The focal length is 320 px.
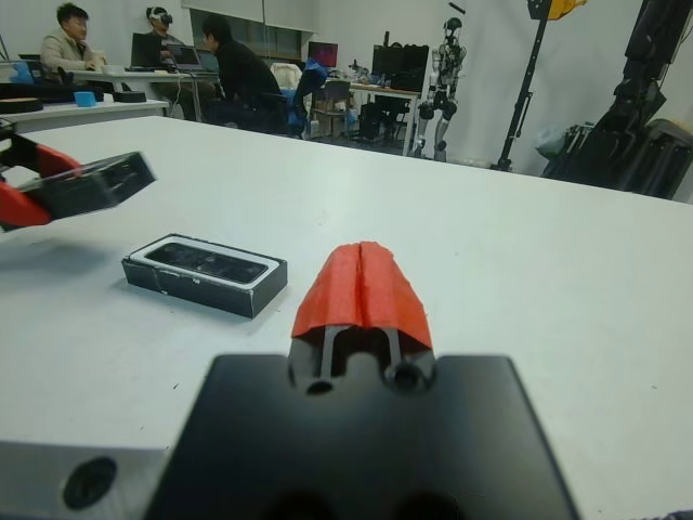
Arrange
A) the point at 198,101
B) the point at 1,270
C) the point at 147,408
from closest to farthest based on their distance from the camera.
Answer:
the point at 147,408 < the point at 1,270 < the point at 198,101

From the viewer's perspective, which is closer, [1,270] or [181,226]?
[1,270]

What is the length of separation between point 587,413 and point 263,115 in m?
2.239

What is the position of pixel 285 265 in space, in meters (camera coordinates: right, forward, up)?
(-0.054, 0.242, 0.011)

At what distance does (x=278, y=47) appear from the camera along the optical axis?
3.110 metres

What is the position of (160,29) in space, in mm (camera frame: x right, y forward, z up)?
(-1516, 2447, 1936)

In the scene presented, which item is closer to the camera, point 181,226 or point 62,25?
point 181,226

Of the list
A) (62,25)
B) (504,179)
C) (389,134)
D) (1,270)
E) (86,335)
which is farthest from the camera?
(389,134)

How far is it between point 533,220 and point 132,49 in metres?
2.994

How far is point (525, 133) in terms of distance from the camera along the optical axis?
260.6cm

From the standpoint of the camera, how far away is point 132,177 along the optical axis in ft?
0.825

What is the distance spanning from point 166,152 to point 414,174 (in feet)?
1.335

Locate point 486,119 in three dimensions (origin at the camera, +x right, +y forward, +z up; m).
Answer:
(1.055, 2.626, 1.309)

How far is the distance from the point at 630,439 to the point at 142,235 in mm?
383

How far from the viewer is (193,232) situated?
309 mm

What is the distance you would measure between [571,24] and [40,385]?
126.87 inches

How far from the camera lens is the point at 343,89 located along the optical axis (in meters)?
2.701

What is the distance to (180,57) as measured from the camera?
2.203 m

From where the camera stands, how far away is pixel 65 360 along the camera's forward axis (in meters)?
0.172

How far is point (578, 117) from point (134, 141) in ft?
9.700

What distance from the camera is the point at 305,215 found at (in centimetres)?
36.4

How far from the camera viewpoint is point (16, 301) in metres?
0.207

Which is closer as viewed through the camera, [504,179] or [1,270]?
[1,270]
